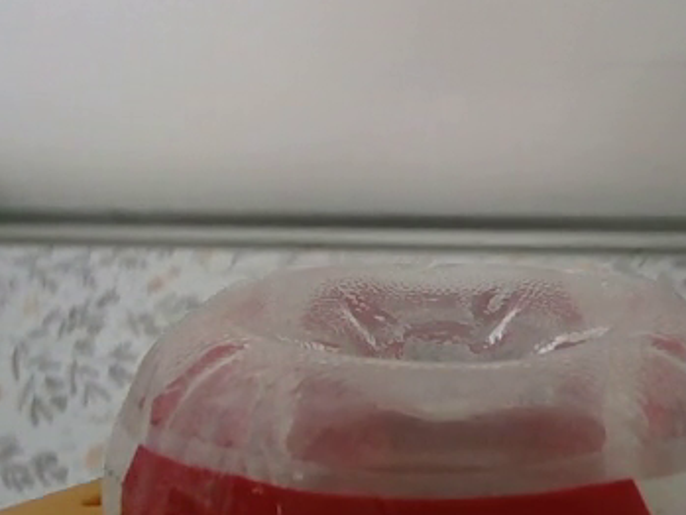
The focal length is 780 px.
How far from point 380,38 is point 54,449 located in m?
0.345

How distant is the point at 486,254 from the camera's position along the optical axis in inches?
21.76

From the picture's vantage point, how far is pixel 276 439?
0.204 ft

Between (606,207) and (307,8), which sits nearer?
(307,8)

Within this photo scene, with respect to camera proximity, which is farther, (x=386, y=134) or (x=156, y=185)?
(x=156, y=185)

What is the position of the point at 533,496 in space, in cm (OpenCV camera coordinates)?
(1.4, 1.8, 5.7)

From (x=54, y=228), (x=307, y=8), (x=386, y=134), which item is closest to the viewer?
(x=307, y=8)

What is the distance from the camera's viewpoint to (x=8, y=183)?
2.258ft

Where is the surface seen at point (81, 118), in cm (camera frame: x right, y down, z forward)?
(-19.0, -10.3, 59.0)

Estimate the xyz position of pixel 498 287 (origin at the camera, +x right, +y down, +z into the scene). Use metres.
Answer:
(0.016, 0.003, 0.080)

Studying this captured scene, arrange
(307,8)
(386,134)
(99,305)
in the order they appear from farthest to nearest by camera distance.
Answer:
(99,305), (386,134), (307,8)

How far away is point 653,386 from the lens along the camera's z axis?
0.208ft

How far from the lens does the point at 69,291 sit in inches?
24.05

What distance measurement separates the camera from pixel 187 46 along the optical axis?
1.646 feet

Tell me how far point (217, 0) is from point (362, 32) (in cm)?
8.8

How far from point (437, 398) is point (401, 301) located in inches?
0.78

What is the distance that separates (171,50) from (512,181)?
0.252 m

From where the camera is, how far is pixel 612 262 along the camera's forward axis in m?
0.514

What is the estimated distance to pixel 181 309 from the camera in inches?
22.83

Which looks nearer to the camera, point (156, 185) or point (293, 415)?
point (293, 415)

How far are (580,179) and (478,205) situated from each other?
3.30 inches

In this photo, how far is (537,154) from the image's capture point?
20.85 inches

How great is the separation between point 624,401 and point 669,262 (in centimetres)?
48.4
